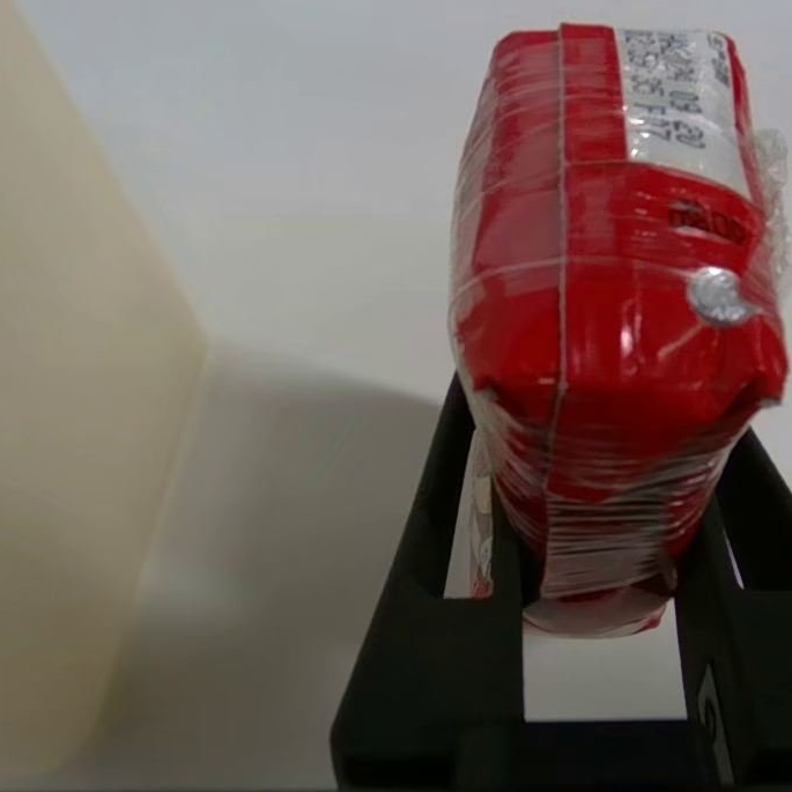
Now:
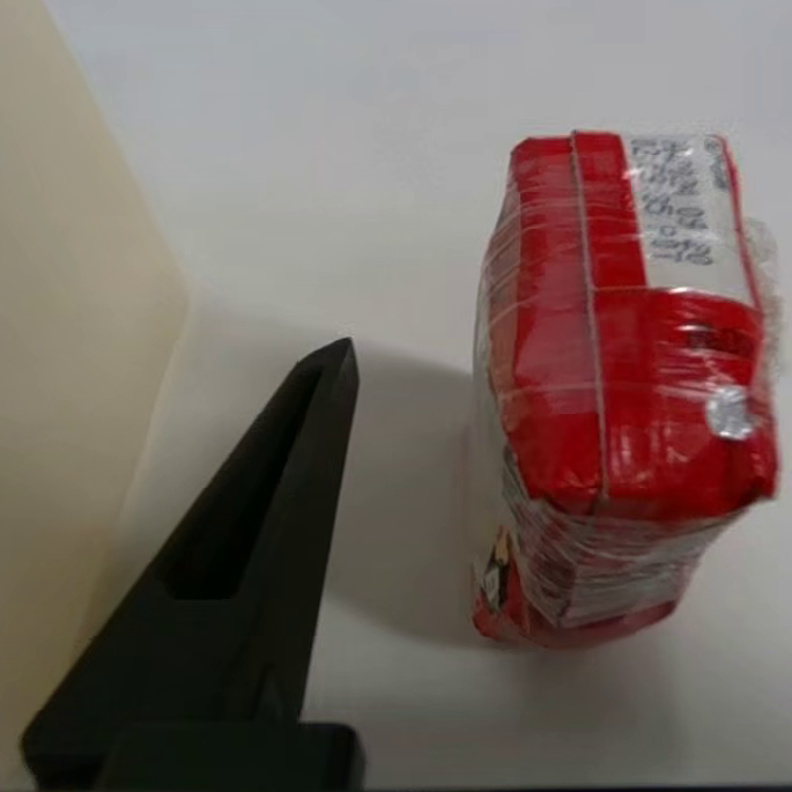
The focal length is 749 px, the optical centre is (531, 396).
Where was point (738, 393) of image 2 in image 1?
moved
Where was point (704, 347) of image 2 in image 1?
moved
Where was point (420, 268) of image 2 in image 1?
[412, 314]
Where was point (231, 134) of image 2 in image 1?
[241, 200]
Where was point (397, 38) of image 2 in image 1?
[388, 104]
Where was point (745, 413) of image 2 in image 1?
moved
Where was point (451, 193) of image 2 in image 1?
[440, 244]
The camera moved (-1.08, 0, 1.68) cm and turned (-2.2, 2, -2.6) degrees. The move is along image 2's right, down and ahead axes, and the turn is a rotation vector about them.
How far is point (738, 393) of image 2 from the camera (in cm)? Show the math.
Match in image 1: it moved, so can't triangulate
Estimated depth ≈ 8.0 cm
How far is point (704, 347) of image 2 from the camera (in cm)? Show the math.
Match in image 1: it moved, so can't triangulate
Estimated depth ≈ 8.1 cm
